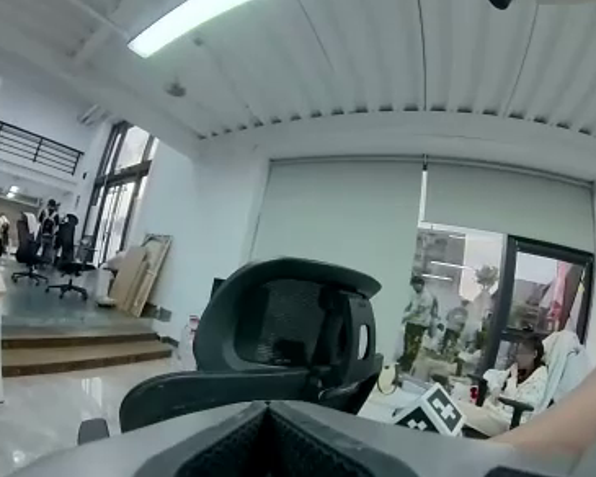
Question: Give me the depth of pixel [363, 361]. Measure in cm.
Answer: 31.1 cm.

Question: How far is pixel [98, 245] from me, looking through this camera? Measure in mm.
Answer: 4535 mm.

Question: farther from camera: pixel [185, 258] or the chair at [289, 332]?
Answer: Pixel [185, 258].

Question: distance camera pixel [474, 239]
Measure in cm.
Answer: 212.9 cm.

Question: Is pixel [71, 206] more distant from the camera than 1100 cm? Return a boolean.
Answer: False

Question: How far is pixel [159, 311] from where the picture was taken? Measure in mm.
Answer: 3035 mm.

